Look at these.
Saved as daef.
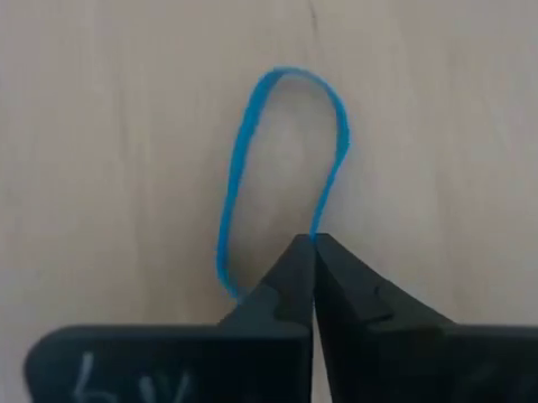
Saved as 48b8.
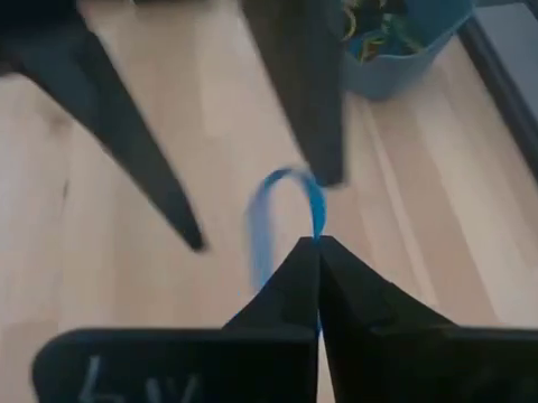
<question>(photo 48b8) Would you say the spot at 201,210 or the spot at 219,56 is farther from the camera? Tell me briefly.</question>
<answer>My answer is the spot at 219,56.</answer>
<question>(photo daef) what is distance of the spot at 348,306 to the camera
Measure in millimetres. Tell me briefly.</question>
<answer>I'd say 68 millimetres.</answer>
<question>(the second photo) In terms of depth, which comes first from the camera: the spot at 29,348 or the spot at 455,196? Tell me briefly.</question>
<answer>It's the spot at 29,348.</answer>
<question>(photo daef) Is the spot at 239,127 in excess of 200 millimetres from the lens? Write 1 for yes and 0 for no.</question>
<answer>0</answer>
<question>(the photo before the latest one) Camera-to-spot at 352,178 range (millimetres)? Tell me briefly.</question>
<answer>I'd estimate 109 millimetres.</answer>
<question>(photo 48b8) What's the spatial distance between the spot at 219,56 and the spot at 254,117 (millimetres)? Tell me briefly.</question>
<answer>Somewhere around 101 millimetres.</answer>
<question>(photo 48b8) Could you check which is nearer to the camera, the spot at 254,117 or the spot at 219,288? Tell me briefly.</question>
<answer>The closer one is the spot at 219,288.</answer>
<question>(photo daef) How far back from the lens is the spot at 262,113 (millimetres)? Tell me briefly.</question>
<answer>110 millimetres or so.</answer>
